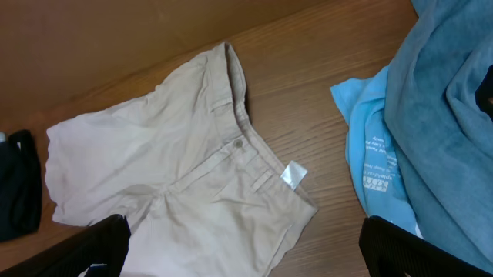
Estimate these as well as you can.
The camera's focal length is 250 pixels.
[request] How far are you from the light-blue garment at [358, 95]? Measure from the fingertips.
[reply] 43.7 centimetres.
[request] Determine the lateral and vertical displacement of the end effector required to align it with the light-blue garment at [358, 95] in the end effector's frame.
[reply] 20.9 centimetres right, then 4.9 centimetres down.
